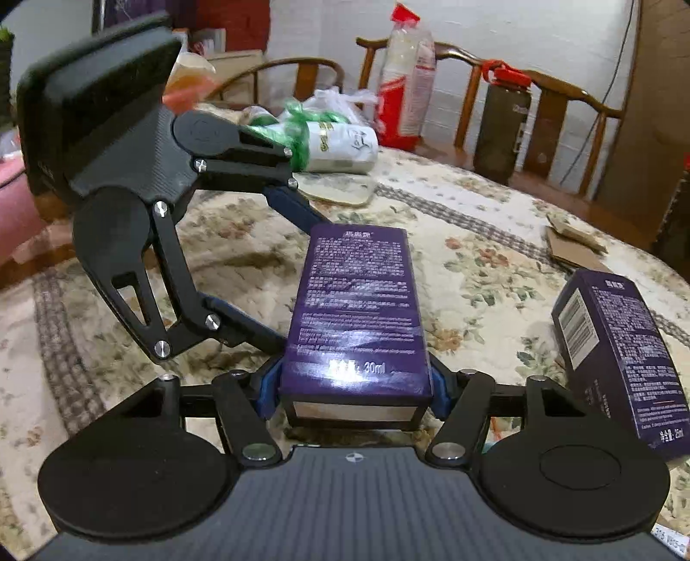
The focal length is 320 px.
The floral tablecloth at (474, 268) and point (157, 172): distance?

Approximately 0.224 meters.

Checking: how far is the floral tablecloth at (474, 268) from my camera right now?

Approximately 0.237 meters.

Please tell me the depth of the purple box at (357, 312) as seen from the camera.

Approximately 0.132 meters.

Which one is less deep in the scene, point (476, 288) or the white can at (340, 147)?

Point (476, 288).

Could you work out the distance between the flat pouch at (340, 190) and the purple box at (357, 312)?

Approximately 0.212 meters.

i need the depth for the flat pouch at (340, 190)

Approximately 0.317 meters.

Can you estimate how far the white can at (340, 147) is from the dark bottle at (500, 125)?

Approximately 0.235 meters.

